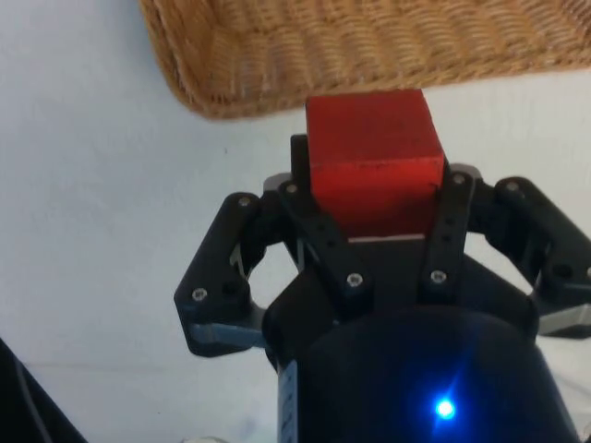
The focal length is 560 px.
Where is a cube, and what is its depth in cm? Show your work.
Pixel: (371, 161)
Opposite edges: (310, 169), (445, 162)
Apparent size = √((445 − 310)² + (169 − 162)²) = 135 px
Real size ≈ 4.1 cm
Depth = focal length × real size / apparent size = 560 × 4.1 / 135 = 17.0 cm
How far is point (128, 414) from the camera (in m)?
0.767
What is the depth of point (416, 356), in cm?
11.1
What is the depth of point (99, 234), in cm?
51.8
